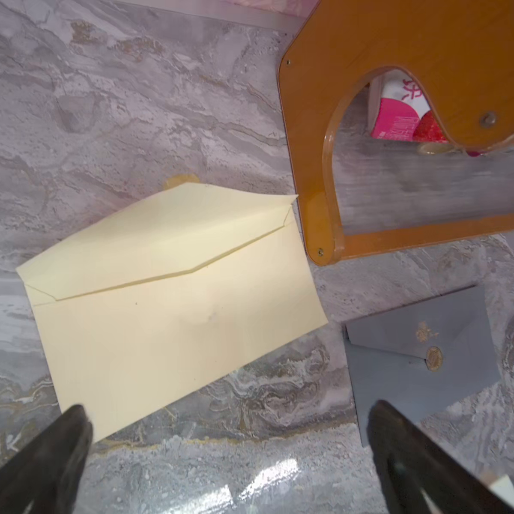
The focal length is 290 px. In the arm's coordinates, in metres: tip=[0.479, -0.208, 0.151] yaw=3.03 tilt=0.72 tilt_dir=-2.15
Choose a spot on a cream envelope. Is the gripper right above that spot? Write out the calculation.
Cream envelope: at (177, 290)
Going straight down, the gripper lands at: (165, 352)
Offset right in the picture ≈ 0.008 m
Offset up in the picture ≈ 0.043 m
Picture right, in the arm's axes = (cos(yaw), sin(yaw)) = (cos(3.03), sin(3.03)) = (-0.994, 0.111)
Picture up, in the arm's axes = (-sin(yaw), cos(yaw)) = (-0.111, -0.994)
Move = offset right × picture right + offset up × picture up = 0.008 × (-0.994, 0.111) + 0.043 × (-0.111, -0.994) = (-0.013, -0.042) m
New position = tip + move = (0.479, -0.208) + (-0.013, -0.042) = (0.466, -0.250) m
Distance to move = √((-0.013)² + (-0.042)²) = 0.044 m
Lined up (within 0.02 m)? 0.044 ≥ 0.02, so no
